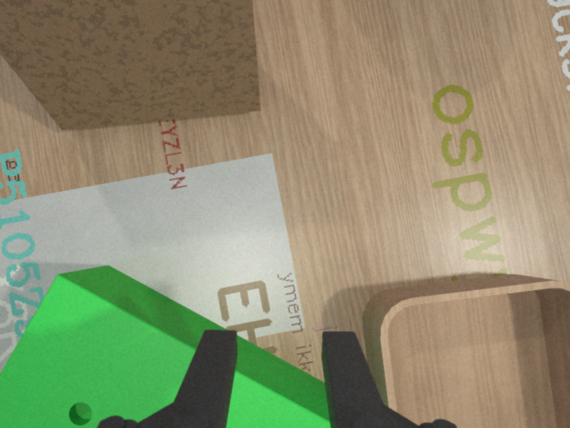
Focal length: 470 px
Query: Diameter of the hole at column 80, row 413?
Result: roughly 0.009 meters
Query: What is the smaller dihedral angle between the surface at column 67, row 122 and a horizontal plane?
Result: roughly 71 deg
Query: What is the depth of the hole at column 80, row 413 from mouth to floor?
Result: roughly 0.007 meters
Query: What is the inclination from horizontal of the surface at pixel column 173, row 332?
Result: roughly 89 deg
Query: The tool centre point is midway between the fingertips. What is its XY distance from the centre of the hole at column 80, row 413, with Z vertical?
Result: roughly 0.082 meters
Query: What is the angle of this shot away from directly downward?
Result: roughly 4 deg
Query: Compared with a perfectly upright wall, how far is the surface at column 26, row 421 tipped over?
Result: roughly 90 deg
